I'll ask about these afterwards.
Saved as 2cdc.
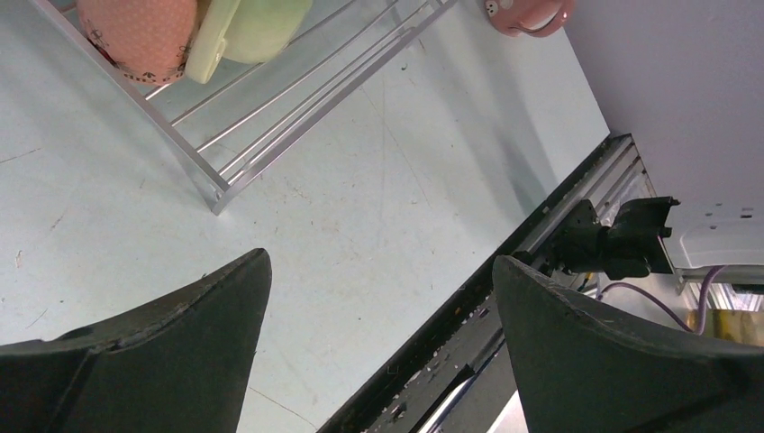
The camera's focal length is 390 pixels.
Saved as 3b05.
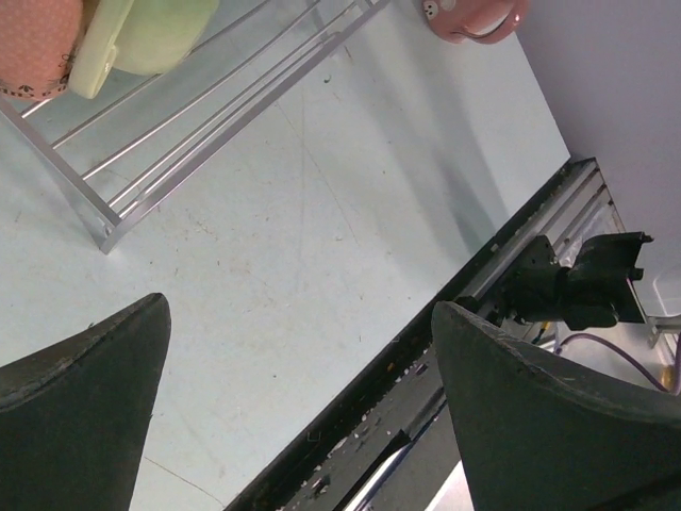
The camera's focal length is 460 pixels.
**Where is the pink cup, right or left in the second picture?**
Left

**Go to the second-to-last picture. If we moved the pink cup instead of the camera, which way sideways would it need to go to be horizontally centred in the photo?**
Right

